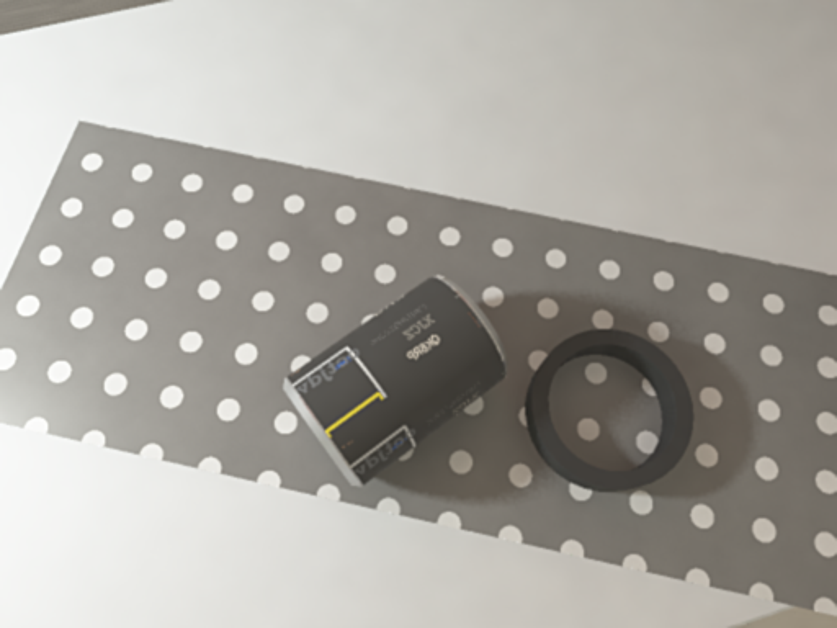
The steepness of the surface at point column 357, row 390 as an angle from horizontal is 0 deg.
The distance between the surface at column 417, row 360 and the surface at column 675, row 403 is 163 millimetres.
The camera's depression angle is 71 deg.
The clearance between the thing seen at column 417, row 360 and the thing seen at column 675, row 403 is 20 millimetres.
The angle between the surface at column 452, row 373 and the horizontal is 36 deg.
